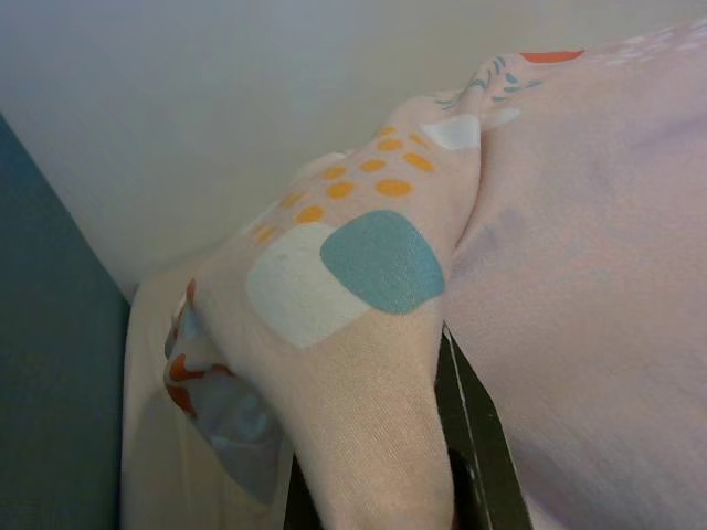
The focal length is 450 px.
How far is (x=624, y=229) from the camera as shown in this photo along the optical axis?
4.24 inches

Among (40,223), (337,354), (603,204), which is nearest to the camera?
(337,354)

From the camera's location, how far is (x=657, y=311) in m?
0.093

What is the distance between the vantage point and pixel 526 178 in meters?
0.121

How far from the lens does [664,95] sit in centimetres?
13.1

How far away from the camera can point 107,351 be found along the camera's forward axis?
26.83 inches

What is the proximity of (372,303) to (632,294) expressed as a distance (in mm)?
62

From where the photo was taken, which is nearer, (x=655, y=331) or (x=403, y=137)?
(x=655, y=331)

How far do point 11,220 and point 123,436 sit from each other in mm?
316

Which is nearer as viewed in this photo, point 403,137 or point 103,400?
point 403,137

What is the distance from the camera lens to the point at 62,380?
524 mm

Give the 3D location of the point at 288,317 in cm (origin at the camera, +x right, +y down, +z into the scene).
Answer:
(-1.1, 0.9, 7.1)

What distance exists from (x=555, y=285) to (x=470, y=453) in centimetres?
5.1

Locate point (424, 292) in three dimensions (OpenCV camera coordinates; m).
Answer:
(0.011, 0.005, 0.076)

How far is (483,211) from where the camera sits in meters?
0.117

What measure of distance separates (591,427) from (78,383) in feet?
2.072

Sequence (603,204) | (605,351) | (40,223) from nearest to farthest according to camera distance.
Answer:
(605,351)
(603,204)
(40,223)

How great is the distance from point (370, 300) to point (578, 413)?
1.73 inches

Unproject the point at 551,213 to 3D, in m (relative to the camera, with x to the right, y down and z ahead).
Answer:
(0.049, -0.013, 0.113)

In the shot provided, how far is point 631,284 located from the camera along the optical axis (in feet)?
0.323

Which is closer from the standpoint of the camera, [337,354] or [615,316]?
[337,354]

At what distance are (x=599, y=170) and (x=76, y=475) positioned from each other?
585 mm

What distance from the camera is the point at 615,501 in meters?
0.072
